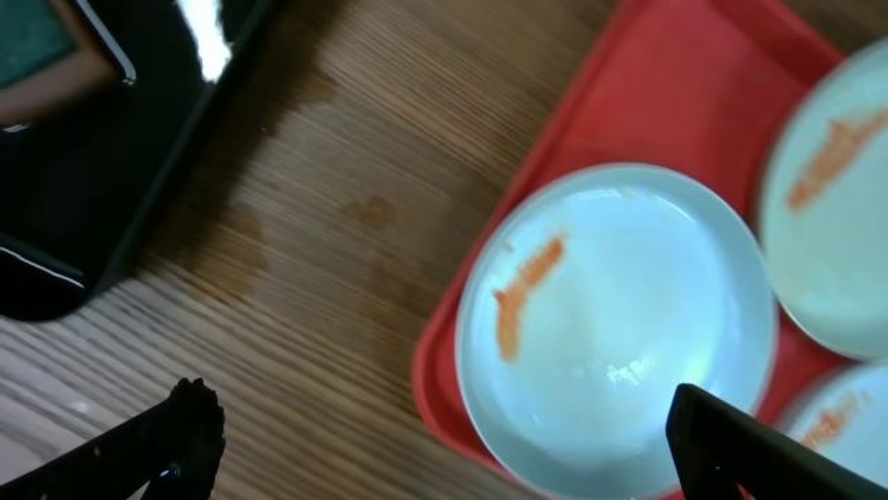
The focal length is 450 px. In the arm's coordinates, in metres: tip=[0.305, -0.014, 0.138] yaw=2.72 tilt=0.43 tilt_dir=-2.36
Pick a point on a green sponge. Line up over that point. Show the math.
Green sponge: at (38, 43)
Going straight down, the gripper lands at: (396, 300)
Offset right in the picture ≈ -0.151 m
Offset up in the picture ≈ 0.113 m
Picture right, in the arm's axes = (cos(yaw), sin(yaw)) = (cos(2.72), sin(2.72)) = (-0.912, 0.409)
Picture up, in the arm's axes = (-sin(yaw), cos(yaw)) = (-0.409, -0.912)
Move = offset right × picture right + offset up × picture up = -0.151 × (-0.912, 0.409) + 0.113 × (-0.409, -0.912) = (0.091, -0.165) m
Target = tip + move = (0.305, -0.014) + (0.091, -0.165) = (0.396, -0.179) m
Distance to move = √(0.091² + (-0.165)²) = 0.188 m
Already lined up (within 0.02 m)? 0.188 ≥ 0.02, so no
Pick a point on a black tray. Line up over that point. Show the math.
Black tray: at (90, 164)
Going straight down, the gripper lands at: (396, 300)
Offset right in the picture ≈ -0.145 m
Offset up in the picture ≈ 0.067 m
Picture right, in the arm's axes = (cos(yaw), sin(yaw)) = (cos(2.72), sin(2.72)) = (-0.912, 0.409)
Picture up, in the arm's axes = (-sin(yaw), cos(yaw)) = (-0.409, -0.912)
Move = offset right × picture right + offset up × picture up = -0.145 × (-0.912, 0.409) + 0.067 × (-0.409, -0.912) = (0.105, -0.120) m
Target = tip + move = (0.305, -0.014) + (0.105, -0.120) = (0.410, -0.134) m
Distance to move = √(0.105² + (-0.120)²) = 0.159 m
Already lined up (within 0.02 m)? 0.159 ≥ 0.02, so no
